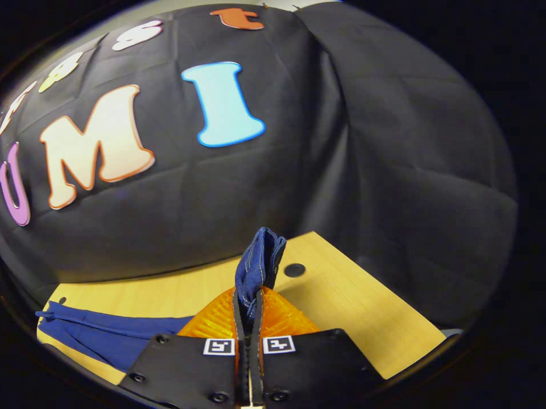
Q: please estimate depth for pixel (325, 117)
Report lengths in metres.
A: 0.456 m
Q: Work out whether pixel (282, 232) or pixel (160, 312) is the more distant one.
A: Pixel (282, 232)
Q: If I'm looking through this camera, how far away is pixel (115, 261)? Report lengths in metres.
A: 0.362 m
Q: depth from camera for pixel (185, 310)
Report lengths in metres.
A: 0.297 m
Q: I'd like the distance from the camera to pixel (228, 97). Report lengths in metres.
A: 0.345 m
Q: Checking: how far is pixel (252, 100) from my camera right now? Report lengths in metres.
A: 0.368 m
